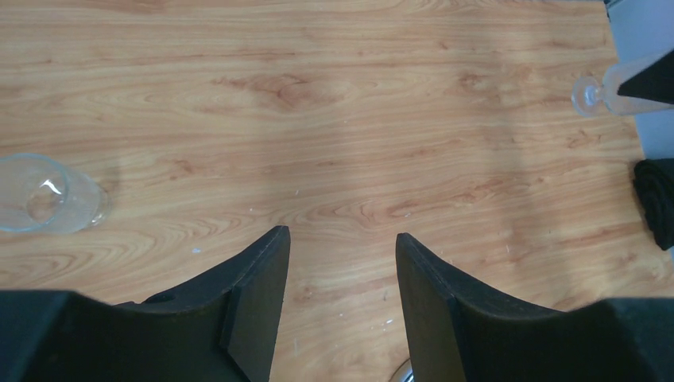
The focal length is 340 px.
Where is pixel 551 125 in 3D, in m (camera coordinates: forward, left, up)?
(0.604, -0.371, 0.123)

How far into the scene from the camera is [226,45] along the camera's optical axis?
0.466 m

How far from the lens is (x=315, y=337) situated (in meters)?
0.446

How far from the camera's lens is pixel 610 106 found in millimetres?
420

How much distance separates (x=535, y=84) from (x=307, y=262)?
1.658 feet

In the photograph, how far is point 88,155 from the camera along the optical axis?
40.3cm

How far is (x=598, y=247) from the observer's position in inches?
23.42

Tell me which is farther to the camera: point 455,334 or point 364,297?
point 364,297

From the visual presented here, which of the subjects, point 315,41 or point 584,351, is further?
point 315,41

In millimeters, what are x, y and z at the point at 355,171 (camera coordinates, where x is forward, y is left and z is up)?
(492, -18, 33)

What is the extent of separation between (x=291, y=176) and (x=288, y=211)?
0.048 meters

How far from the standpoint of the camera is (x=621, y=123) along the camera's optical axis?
653 millimetres

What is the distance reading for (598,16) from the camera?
0.676 metres

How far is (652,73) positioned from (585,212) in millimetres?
298

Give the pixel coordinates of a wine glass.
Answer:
(607, 91)

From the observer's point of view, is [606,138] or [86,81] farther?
[606,138]

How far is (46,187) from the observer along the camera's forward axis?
0.339 metres

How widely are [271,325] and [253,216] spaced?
13.55 inches
